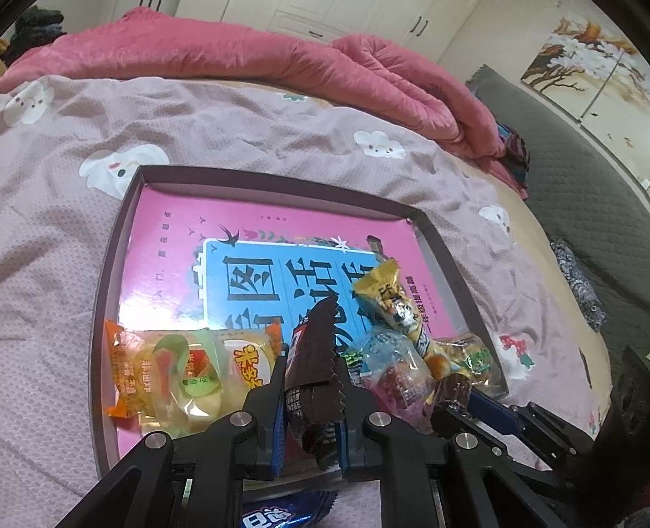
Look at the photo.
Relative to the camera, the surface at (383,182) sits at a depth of 34.2 cm.
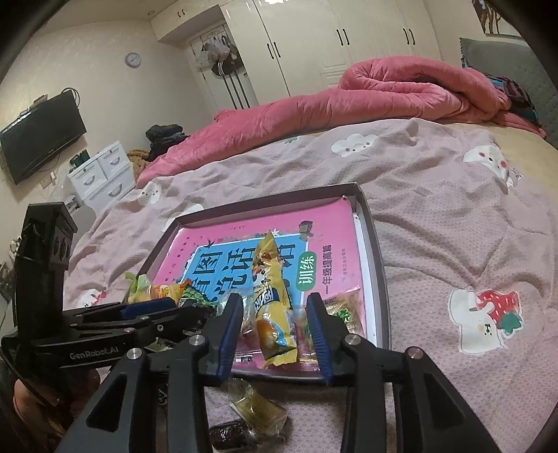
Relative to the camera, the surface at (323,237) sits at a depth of 24.2 cm.
